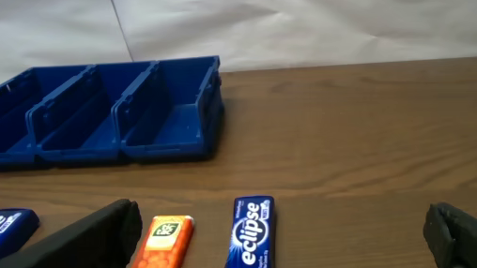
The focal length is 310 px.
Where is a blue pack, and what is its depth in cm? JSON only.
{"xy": [251, 260], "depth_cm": 24.0}
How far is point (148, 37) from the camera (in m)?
0.559
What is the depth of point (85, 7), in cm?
52.7
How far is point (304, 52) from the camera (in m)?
0.583
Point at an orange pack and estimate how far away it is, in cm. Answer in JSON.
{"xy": [159, 259], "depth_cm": 25.2}
